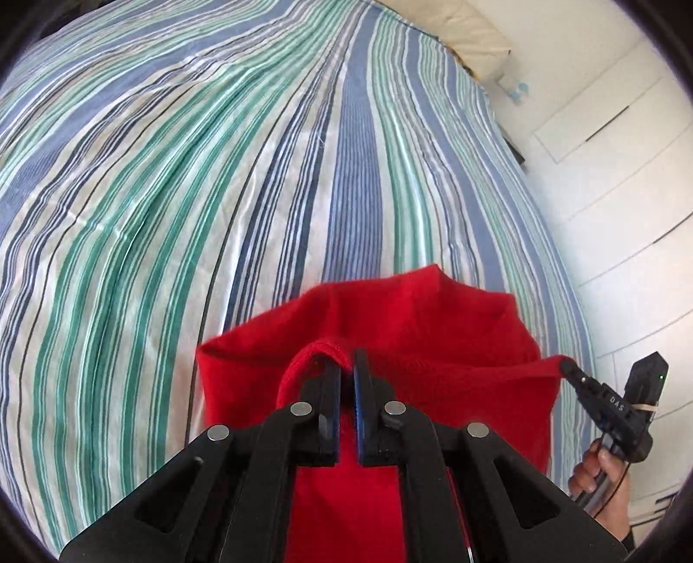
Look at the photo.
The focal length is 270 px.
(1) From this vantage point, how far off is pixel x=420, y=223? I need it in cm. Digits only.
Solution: 25.6
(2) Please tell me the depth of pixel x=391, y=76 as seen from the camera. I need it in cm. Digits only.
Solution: 55.0
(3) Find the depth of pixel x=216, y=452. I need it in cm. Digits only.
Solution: 5.6
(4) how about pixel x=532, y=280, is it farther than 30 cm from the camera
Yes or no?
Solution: Yes
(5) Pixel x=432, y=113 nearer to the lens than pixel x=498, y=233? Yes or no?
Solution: No
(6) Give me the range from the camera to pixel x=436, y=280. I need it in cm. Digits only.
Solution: 20.1
